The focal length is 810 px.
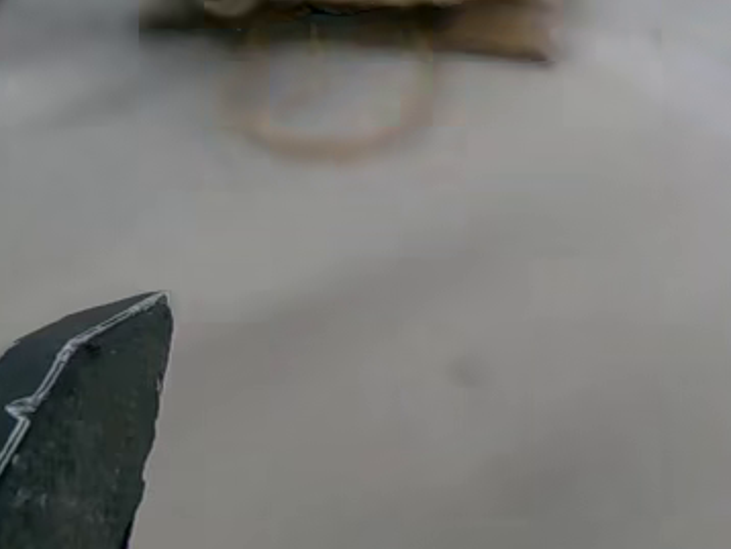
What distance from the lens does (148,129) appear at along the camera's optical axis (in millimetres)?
292

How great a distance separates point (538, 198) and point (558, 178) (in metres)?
0.014

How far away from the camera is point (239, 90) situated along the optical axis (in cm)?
31.2

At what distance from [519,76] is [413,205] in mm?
97

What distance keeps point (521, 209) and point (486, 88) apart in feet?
0.254

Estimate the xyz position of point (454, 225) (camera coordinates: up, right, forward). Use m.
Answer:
(0.016, 0.028, 0.254)

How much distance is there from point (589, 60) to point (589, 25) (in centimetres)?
3.2

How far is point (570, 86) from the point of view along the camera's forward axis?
0.319 meters

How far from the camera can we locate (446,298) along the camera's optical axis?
0.230 meters

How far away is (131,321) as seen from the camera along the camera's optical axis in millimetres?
90

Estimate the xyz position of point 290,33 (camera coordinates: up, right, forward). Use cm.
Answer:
(10.4, -3.2, 34.3)

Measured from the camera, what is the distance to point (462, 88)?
1.038ft

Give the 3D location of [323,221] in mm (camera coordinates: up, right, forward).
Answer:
(17, -13, 256)

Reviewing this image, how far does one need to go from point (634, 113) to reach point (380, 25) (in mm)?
117

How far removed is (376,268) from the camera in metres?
0.239

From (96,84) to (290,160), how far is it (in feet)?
0.303

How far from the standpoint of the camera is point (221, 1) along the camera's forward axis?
0.349 m

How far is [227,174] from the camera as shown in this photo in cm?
27.3
